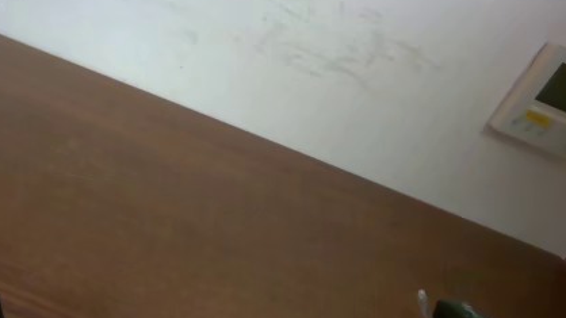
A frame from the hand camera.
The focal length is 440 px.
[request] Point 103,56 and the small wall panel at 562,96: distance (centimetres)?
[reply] 62 centimetres
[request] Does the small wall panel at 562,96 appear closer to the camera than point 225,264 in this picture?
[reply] no
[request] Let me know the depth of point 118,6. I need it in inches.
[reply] 22 inches
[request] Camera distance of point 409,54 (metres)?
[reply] 0.60 metres
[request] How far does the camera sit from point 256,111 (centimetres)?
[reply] 63 centimetres
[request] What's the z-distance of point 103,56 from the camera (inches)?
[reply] 23 inches
